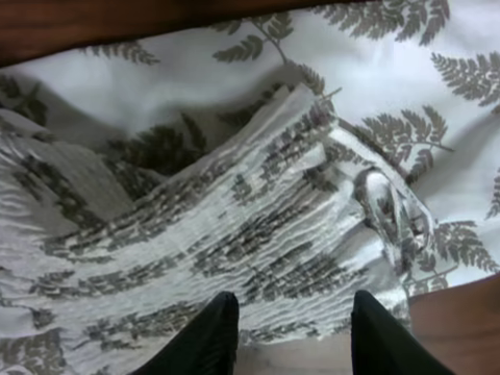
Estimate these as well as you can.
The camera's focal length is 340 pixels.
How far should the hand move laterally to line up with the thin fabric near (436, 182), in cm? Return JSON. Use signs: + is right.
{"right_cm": 10.0}
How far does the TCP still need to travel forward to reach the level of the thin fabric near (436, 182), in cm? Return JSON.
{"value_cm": 13.3}
